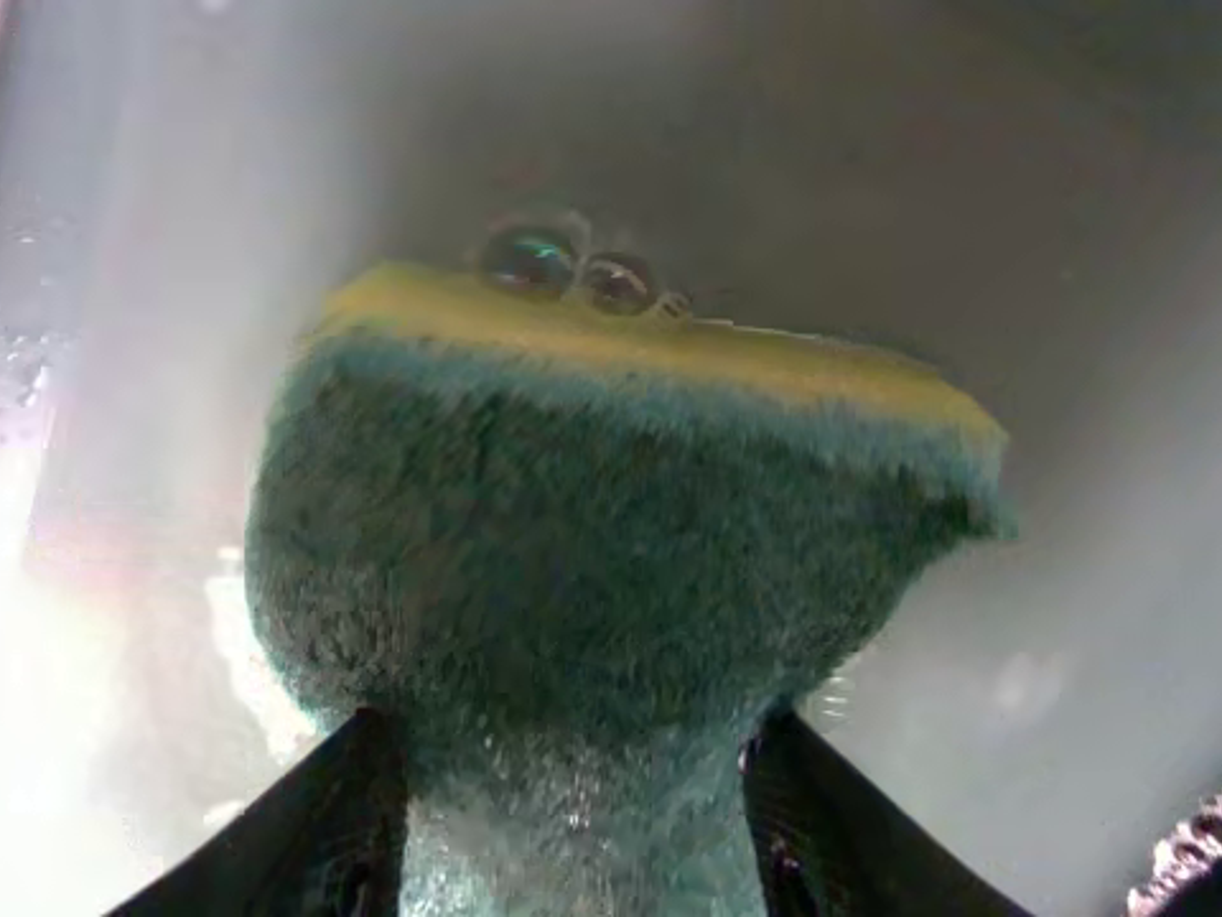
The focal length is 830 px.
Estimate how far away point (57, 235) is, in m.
0.086
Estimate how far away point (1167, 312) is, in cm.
8.7
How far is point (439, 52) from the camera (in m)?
0.080
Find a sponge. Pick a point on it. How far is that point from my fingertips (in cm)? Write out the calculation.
Where the fingertips would meet: at (567, 752), depth ≈ 9.5 cm
Sponge: at (622, 561), depth ≈ 7.5 cm
Ahead = object depth − fingertip depth = 7.5 − 9.5 = -2.0 cm
Right of the fingertips ≈ 0.5 cm
Down from the fingertips ≈ -2.4 cm
Total distance = √(ahead² + right² + down²) = √((-2.0)² + 0.5² + (-2.4)²) = 3.2 cm
